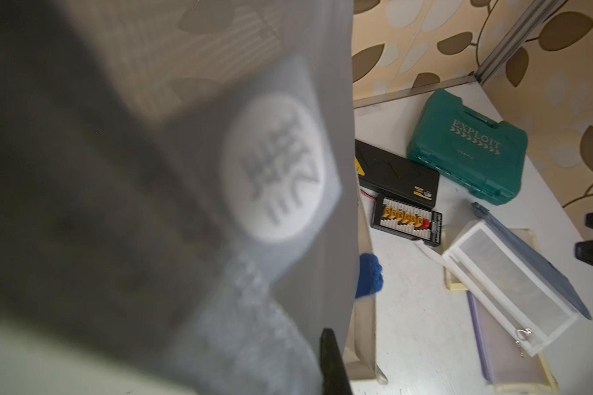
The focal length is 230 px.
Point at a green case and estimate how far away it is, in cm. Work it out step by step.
Location: (465, 145)
Edge pixels: (417, 121), (522, 175)
Span in pixels = √((522 − 417)² + (175 − 121)²) = 118 px
Actual span ≈ 24.1 cm
Distance from the camera = focal length × actual span / span in pixels = 230 × 24.1 / 118 = 47.0 cm
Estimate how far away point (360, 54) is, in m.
0.48
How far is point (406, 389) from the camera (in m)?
0.39
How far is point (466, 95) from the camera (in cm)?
63.5
